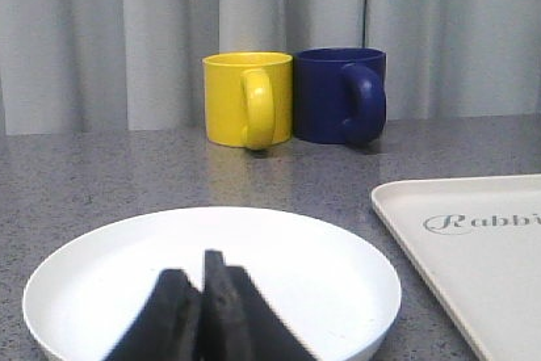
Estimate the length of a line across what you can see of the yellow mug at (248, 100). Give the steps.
Real size ≈ 8.3 cm
Opposite edges: (205, 100), (290, 100)
Size in pixels = 290 - 205 = 85 px
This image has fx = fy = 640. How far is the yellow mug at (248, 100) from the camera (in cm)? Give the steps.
Distance = focal length · real size / size in pixels = 640 · 8.3 / 85 = 62.5 cm
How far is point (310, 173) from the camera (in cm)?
53.9
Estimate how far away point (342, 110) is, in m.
0.60
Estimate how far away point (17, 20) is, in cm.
68.0
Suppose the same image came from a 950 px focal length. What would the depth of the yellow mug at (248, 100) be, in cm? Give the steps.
Distance = focal length · real size / size in pixels = 950 · 8.3 / 85 = 92.8 cm
